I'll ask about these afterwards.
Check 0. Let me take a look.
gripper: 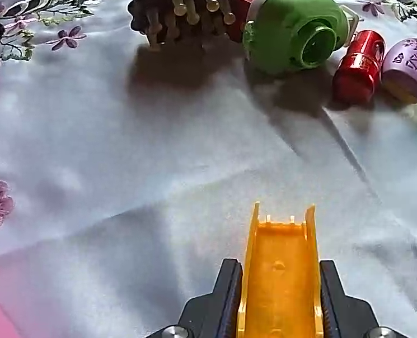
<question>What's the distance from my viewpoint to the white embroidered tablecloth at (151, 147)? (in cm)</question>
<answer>16.0 centimeters.</answer>
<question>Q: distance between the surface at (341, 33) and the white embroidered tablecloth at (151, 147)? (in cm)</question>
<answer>13.1 centimeters.</answer>
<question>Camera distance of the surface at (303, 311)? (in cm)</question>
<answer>9.6 centimeters.</answer>
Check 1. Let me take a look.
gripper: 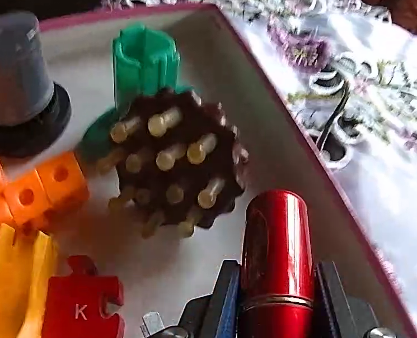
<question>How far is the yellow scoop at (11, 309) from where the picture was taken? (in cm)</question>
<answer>11.2 centimeters.</answer>
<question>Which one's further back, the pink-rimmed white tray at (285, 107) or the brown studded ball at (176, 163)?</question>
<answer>The pink-rimmed white tray.</answer>
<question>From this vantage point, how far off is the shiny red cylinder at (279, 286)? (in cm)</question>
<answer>9.5 centimeters.</answer>
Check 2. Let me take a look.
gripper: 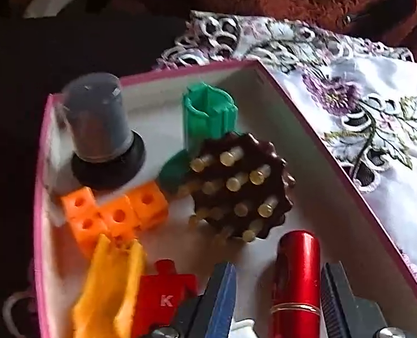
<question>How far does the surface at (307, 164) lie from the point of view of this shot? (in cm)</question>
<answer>23.8 centimeters.</answer>
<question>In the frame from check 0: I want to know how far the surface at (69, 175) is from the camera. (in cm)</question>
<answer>14.8 centimeters.</answer>
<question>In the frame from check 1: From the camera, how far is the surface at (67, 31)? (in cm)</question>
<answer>21.2 centimeters.</answer>
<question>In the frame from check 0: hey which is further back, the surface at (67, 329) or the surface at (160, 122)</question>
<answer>The surface at (160, 122).</answer>
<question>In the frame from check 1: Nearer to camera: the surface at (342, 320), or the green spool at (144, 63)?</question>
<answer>The surface at (342, 320).</answer>
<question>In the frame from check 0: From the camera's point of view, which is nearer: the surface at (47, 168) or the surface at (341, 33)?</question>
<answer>The surface at (47, 168).</answer>
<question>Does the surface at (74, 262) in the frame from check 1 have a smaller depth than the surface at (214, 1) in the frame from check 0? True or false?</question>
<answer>True.</answer>
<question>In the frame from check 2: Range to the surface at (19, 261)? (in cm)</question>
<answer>19.7 centimeters.</answer>
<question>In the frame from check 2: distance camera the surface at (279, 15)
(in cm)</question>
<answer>54.6 centimeters.</answer>
